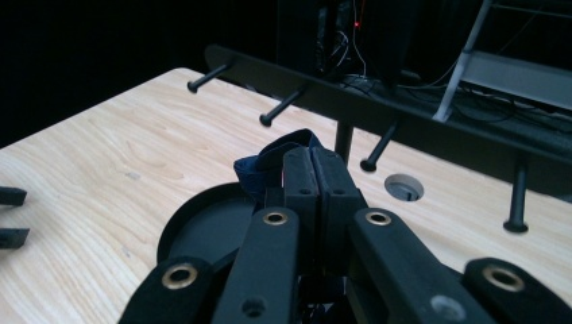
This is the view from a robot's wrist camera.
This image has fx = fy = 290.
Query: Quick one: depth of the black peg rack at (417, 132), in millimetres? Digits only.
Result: 169
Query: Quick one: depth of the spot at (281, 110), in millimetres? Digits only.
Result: 184
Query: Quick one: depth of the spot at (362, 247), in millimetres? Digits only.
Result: 67
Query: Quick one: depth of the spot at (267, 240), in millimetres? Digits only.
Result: 64
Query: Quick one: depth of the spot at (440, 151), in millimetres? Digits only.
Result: 168
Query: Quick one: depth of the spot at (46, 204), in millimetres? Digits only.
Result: 376
